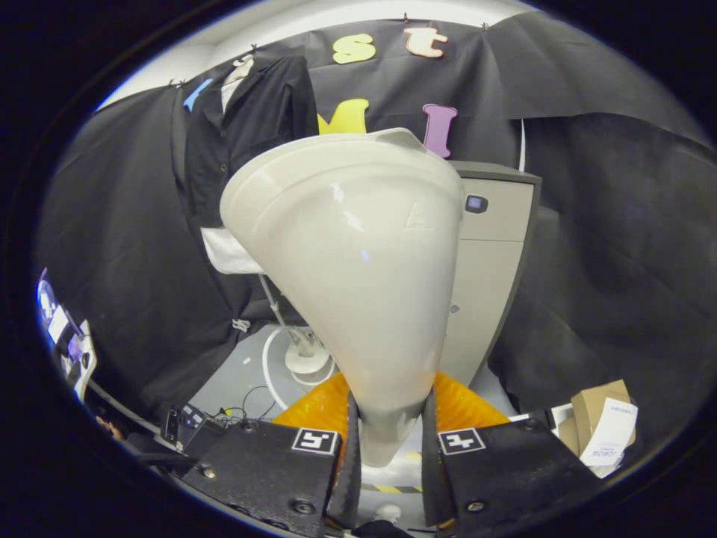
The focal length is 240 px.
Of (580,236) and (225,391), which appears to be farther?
(225,391)

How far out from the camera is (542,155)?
59.3 centimetres

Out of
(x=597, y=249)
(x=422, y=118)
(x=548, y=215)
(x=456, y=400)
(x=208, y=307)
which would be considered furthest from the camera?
(x=208, y=307)

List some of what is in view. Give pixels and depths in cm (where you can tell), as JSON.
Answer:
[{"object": "grey cabinet", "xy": [493, 246], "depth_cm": 48.7}, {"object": "garment steamer", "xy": [351, 269]}, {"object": "cardboard box", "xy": [595, 407]}, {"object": "dark garment", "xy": [247, 134], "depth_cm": 49.2}]

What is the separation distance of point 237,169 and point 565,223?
102.6cm

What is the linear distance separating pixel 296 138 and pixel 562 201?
0.854 meters

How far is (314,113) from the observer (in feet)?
1.711

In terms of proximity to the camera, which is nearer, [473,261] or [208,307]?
[473,261]

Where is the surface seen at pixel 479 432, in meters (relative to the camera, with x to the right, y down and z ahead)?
(0.039, 0.066, 0.057)

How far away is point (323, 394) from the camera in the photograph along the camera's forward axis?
103 mm

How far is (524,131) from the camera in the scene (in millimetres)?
645

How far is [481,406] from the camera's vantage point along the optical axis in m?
0.079

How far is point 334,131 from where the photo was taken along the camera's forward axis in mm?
846

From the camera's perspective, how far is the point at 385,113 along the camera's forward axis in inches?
31.39

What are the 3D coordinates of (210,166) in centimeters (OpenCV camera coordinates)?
(-44.8, -33.7, 53.7)

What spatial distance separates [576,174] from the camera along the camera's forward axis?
43.8 centimetres

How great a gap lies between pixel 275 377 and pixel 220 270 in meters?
0.831

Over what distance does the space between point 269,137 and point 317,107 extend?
502 mm
